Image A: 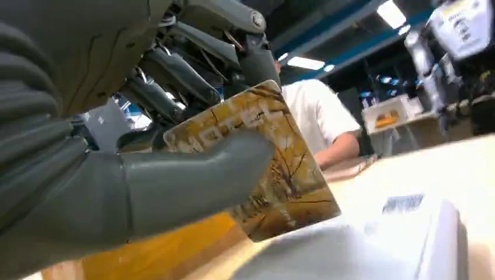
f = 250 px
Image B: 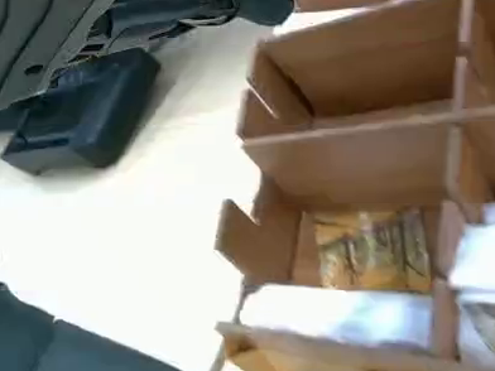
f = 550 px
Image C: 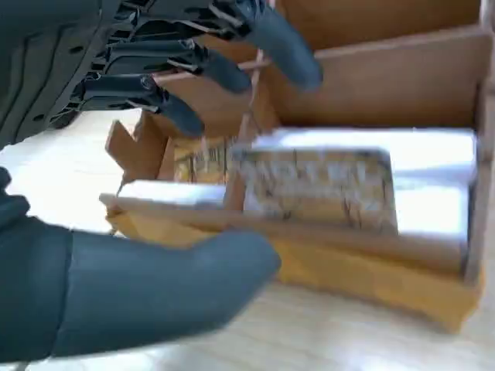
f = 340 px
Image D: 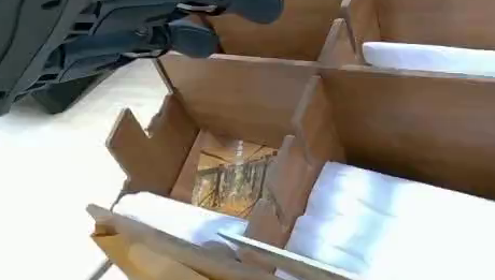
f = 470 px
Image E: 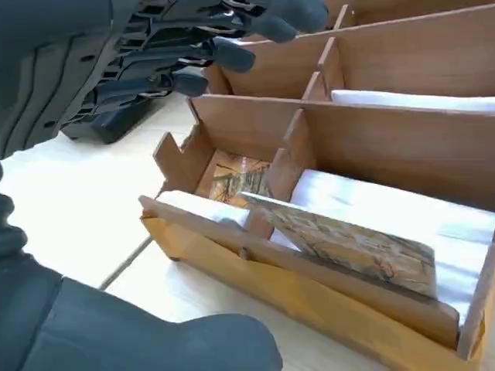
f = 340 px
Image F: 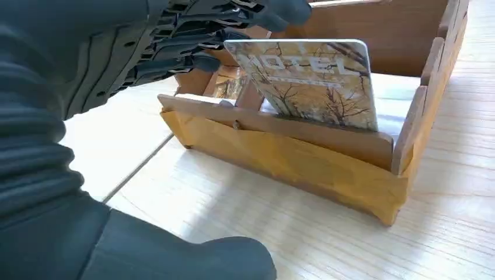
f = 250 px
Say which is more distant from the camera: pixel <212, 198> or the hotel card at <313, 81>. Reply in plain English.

Pixel <212, 198> is the farther one.

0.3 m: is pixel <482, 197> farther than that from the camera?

No.

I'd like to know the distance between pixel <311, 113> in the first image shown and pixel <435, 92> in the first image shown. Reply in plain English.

Around 1.22 m, point to point.

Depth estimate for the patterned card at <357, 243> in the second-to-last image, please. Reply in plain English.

0.10 m.

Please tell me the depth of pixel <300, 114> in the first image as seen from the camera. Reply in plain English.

It's roughly 0.93 m from the lens.

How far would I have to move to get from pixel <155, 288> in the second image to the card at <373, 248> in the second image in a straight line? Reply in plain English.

Just about 0.20 m.

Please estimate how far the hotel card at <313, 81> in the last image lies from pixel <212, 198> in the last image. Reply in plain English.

My estimate is 0.14 m.

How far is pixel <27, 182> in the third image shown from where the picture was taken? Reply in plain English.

Depth: 0.41 m.

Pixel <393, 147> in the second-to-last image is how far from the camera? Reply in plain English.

Estimated at 0.17 m.

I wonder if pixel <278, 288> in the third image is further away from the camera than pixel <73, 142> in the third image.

No.

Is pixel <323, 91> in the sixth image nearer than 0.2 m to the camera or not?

Yes.

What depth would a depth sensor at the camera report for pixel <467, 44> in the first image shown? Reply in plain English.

The depth is 1.43 m.

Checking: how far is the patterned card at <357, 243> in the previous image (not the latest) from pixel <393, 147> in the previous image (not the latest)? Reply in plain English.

About 0.09 m, straight-line.

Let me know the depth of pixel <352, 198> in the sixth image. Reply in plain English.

About 0.16 m.

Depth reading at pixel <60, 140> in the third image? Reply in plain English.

It's 0.46 m away.

